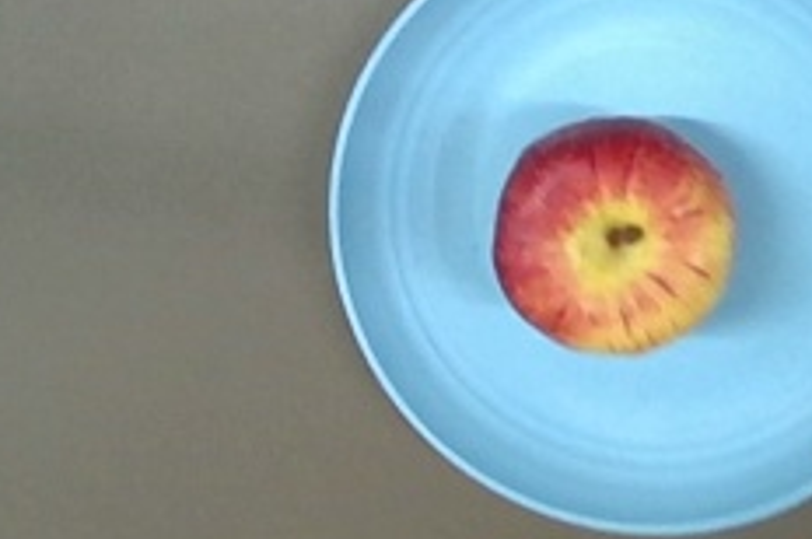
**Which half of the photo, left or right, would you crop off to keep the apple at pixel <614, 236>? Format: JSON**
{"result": "left"}

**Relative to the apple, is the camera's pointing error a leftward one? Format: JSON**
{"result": "yes"}

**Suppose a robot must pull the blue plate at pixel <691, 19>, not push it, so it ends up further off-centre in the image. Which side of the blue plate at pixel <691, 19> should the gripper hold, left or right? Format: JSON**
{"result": "right"}

